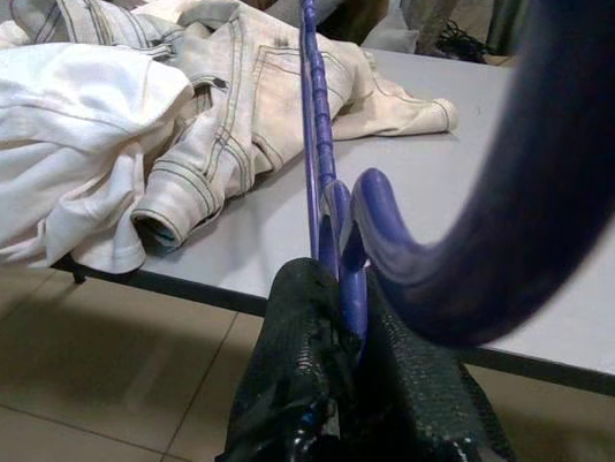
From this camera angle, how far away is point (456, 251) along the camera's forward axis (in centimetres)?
6.7

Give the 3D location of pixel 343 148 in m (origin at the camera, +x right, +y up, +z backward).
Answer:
(0.034, 0.078, -0.439)

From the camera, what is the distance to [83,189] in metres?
0.243

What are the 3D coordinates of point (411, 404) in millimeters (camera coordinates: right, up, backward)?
(14, -23, -62)

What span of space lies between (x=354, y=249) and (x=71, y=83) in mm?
226

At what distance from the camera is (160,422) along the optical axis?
0.905 meters

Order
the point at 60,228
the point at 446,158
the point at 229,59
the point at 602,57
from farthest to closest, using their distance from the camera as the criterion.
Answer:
the point at 446,158, the point at 229,59, the point at 60,228, the point at 602,57

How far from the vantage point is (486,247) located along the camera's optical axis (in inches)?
2.57

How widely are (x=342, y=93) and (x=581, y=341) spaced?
286 millimetres

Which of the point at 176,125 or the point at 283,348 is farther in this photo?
the point at 176,125

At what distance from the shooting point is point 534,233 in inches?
2.51

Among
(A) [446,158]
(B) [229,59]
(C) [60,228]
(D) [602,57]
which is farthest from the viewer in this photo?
(A) [446,158]

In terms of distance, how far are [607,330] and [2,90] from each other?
346 millimetres

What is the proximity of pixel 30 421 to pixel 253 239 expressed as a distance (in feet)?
2.773

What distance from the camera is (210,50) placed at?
1.064 ft

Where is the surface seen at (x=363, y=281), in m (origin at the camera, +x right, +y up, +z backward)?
(0.010, -0.009, -0.080)

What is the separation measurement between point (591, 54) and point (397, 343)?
47 millimetres

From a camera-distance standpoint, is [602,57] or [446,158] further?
[446,158]

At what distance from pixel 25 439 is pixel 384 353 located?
102.2 cm

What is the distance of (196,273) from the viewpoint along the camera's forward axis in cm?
27.1

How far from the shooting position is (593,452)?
93.4 centimetres

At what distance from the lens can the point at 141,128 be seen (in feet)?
0.804

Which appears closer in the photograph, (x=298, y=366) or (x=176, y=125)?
(x=298, y=366)
